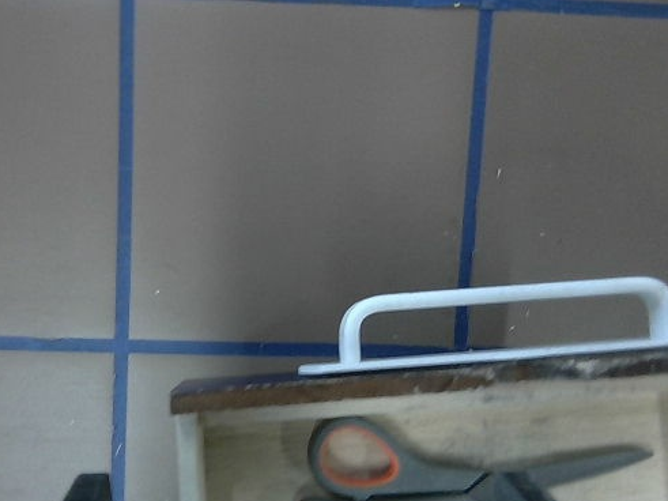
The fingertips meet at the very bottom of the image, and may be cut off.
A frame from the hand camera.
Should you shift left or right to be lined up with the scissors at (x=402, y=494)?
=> Right
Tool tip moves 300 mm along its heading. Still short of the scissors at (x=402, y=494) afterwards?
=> Nope
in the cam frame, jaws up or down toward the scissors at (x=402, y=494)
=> Down
